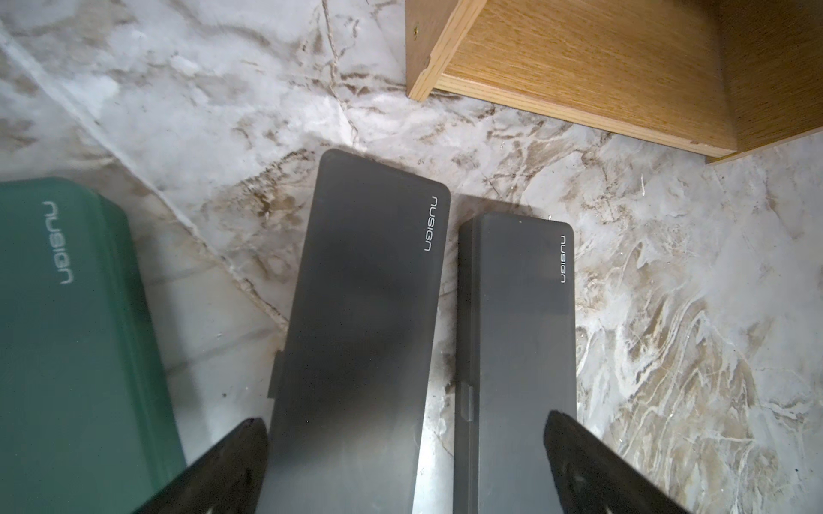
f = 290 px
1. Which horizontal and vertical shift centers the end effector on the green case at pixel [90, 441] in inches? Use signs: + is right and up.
[-4.3, -0.2]
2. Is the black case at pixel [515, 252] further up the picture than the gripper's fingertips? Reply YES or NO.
YES
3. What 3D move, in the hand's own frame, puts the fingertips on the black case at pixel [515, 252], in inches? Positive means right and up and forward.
[2.4, 0.8, 3.4]
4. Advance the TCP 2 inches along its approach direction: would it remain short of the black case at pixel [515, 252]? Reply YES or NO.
YES
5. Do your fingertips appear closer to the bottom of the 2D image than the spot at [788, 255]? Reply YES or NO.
YES
